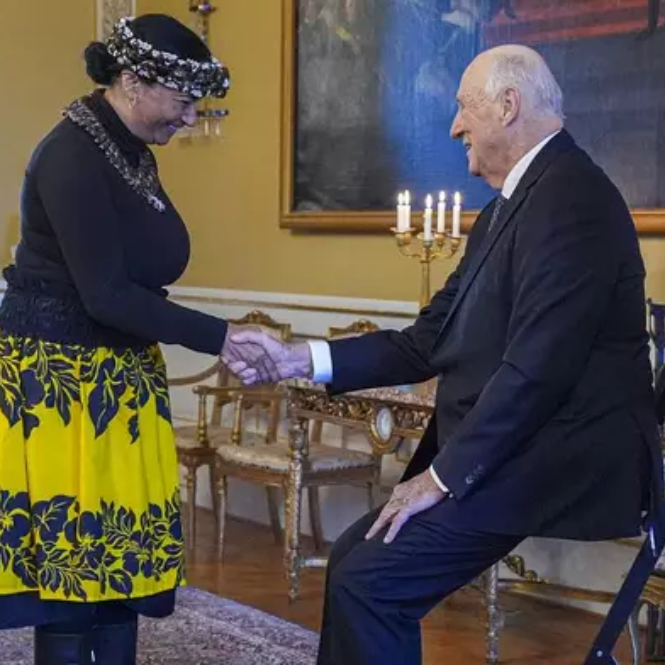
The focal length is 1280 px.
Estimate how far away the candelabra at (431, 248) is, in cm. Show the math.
Endpoints: (428, 193), (425, 305)
Actual size ≈ 37.2 cm
Size in the image = √((428 - 425)² + (305 - 193)²) = 112 px
Depth = focal length × actual size / size in the image = 1280 × 37.2 / 112 = 425.1 cm
